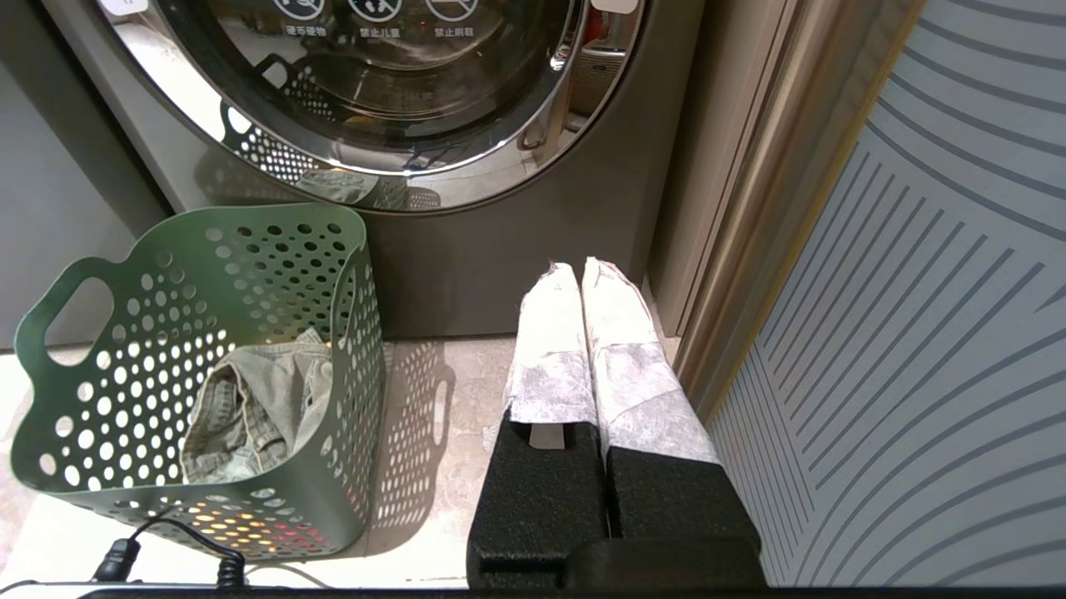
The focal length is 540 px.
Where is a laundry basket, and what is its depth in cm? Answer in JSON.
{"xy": [238, 275], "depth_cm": 73.0}
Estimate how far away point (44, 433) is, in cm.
49.0
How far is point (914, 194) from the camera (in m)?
0.269
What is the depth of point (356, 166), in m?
0.612
